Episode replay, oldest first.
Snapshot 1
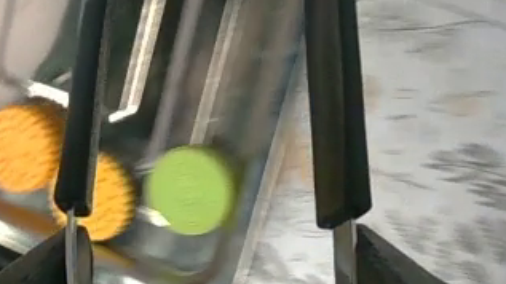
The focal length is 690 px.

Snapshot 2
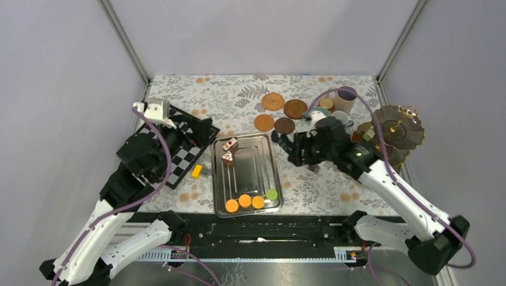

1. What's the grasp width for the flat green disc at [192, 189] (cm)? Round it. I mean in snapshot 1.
5 centimeters
